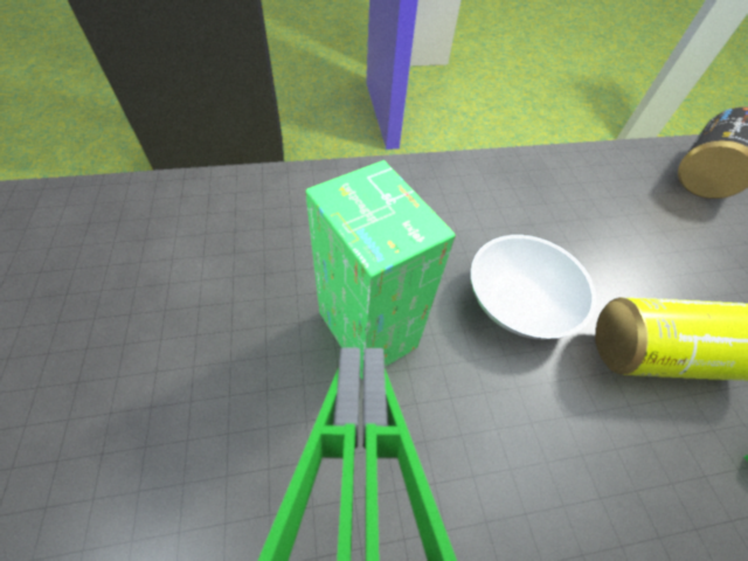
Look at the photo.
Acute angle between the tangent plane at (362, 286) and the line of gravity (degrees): 0
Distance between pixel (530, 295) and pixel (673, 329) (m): 0.12
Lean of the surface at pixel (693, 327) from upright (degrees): 77
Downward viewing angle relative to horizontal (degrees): 55
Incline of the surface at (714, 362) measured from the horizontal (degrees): 62
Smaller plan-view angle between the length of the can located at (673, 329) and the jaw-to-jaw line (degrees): 2
